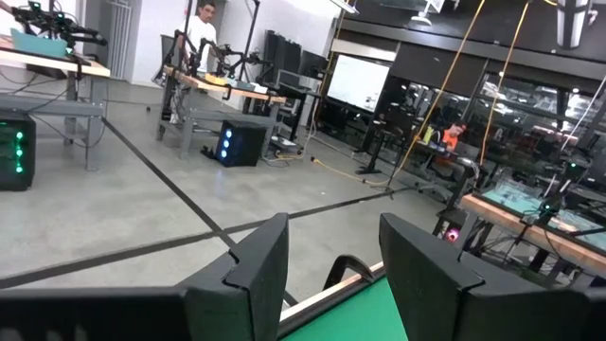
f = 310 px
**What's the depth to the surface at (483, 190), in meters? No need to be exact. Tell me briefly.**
2.1 m or so.

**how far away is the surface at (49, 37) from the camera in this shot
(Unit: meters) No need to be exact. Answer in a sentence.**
It's roughly 2.1 m from the lens.

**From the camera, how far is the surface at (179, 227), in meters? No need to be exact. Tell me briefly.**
Somewhere near 2.1 m.

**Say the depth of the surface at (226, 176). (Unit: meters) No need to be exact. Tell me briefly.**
Roughly 3.1 m.

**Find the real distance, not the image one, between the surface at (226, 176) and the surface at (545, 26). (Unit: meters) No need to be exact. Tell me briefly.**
Estimated: 4.5 m.

